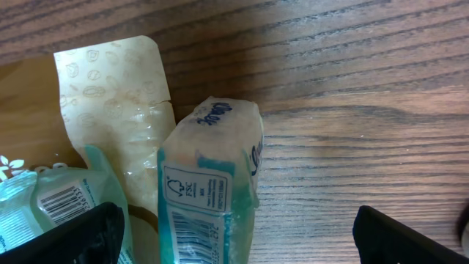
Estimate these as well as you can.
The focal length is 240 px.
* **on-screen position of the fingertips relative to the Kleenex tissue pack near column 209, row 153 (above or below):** below
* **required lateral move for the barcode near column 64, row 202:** left
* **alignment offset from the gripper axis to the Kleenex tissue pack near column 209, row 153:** left 1 centimetre; up 4 centimetres
